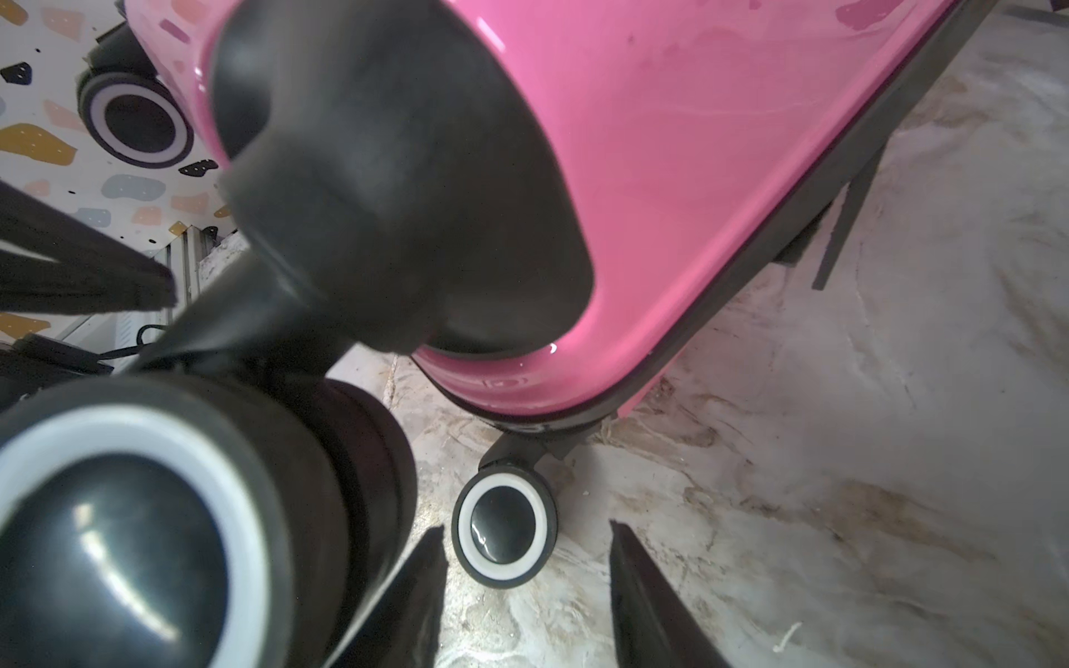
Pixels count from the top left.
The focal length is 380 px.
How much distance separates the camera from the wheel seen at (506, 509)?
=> 0.183 m
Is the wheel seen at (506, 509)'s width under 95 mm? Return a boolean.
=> true
